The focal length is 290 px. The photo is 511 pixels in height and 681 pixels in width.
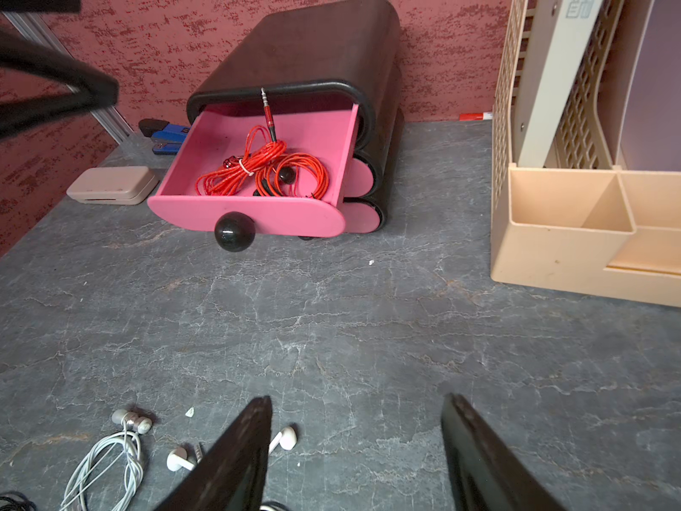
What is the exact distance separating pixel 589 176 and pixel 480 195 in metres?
0.14

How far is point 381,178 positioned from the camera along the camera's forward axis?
302mm

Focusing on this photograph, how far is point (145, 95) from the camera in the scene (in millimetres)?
654

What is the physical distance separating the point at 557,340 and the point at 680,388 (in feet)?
0.28

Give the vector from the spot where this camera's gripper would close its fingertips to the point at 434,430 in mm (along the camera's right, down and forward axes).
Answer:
(76, 90, 148)

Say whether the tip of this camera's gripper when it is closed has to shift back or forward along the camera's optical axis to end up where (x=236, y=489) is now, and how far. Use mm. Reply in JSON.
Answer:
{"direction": "back", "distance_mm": 22}

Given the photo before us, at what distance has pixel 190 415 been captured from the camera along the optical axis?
0.30 meters

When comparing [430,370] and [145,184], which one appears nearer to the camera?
[430,370]

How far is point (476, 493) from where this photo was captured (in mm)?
70

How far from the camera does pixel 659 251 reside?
0.24m

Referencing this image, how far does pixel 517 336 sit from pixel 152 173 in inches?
24.66

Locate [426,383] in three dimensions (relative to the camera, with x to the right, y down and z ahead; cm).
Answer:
(8.0, 11.0, 26.5)

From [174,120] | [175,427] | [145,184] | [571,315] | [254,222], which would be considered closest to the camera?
[254,222]

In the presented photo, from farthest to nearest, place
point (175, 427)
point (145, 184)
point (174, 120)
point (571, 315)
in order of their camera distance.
point (174, 120)
point (145, 184)
point (175, 427)
point (571, 315)

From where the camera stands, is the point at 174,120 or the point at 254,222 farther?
the point at 174,120

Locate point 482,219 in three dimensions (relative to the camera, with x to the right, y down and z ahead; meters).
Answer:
(0.178, -0.043, 0.351)

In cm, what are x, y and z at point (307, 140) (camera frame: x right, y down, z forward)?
(-3.1, -10.6, 28.4)

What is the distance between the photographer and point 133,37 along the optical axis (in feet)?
1.81

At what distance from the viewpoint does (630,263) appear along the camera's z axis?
0.846 ft

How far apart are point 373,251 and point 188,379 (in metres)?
0.25

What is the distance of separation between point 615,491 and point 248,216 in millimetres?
329

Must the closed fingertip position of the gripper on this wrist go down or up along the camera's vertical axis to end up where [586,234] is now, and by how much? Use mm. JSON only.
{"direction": "up", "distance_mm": 64}

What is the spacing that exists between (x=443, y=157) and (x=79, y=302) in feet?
1.85

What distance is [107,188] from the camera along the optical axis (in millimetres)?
529

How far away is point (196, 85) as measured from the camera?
0.59 meters

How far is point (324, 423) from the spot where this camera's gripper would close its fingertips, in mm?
196

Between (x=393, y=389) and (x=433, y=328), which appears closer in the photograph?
(x=393, y=389)
